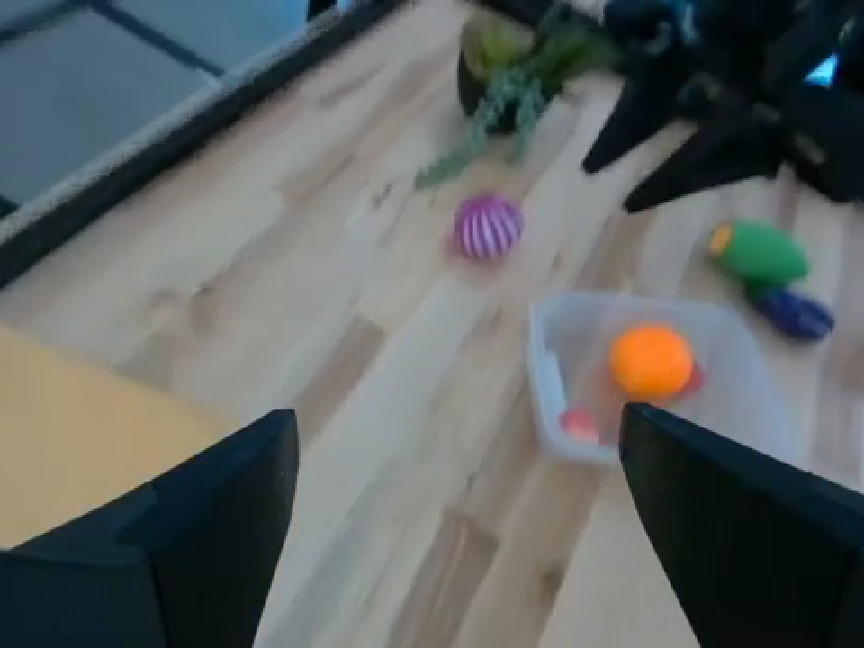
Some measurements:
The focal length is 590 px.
If the photo is trimmed a little at a time from the top, which of the ball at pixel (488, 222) or the toy orange at pixel (652, 359) gets cut off first? Answer: the ball
If the ball stays put and the toy orange at pixel (652, 359) is nudged so they separate, which way is the toy orange at pixel (652, 359) nudged, left or right, as the camera sees it? Answer: right
If the image is read out row by row starting from the top, is the toy orange at pixel (652, 359) reached before the ball? Answer: no
Were the ball swapped with the toy orange at pixel (652, 359), would the ball move toward the right side of the frame? Answer: yes
